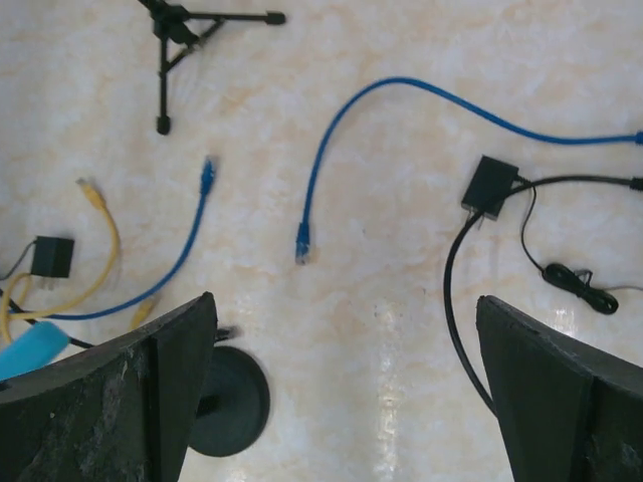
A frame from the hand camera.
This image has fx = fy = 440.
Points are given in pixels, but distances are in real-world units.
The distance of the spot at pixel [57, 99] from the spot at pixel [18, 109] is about 6.8 cm.
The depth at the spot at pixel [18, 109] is 62.5 cm.
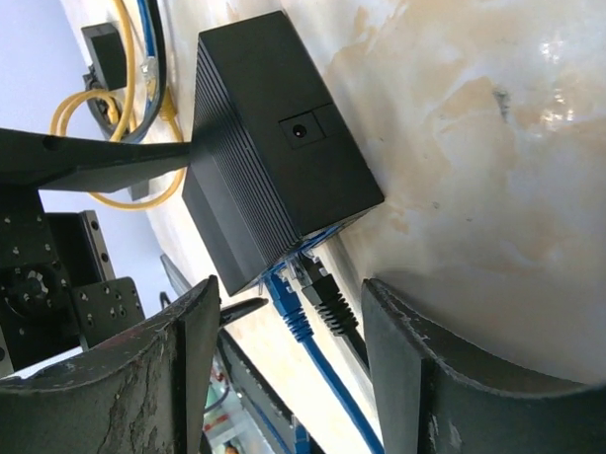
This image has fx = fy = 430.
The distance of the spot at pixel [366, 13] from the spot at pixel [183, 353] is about 9.0 cm.
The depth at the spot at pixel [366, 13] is 10.0 cm.
